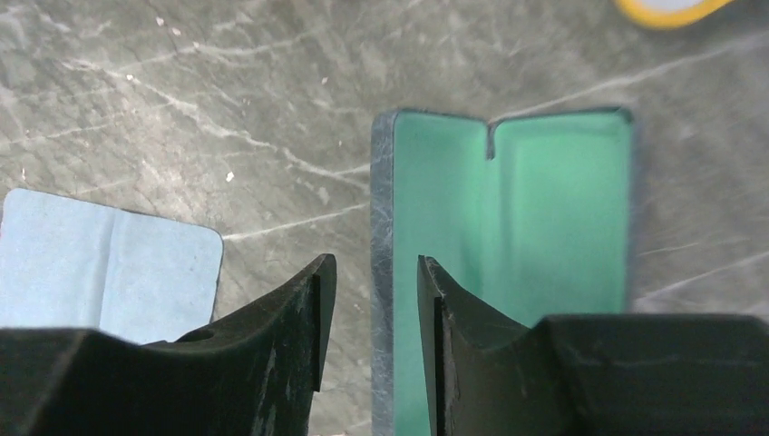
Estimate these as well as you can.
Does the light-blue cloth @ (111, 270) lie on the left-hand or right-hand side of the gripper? left
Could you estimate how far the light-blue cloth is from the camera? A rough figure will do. 229 mm
